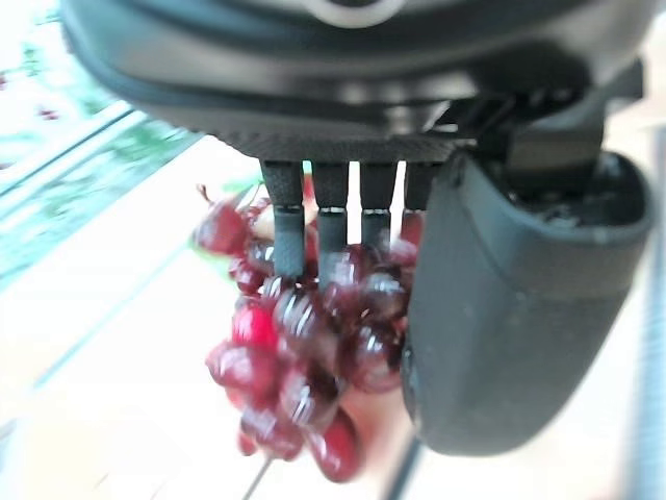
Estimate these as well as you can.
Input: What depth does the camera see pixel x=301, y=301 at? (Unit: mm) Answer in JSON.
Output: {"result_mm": 113}
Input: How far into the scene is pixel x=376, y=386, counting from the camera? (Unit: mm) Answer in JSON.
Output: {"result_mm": 110}
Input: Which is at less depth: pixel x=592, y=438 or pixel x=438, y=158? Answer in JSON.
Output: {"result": "pixel x=438, y=158"}
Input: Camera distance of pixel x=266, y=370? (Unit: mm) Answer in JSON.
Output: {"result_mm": 115}
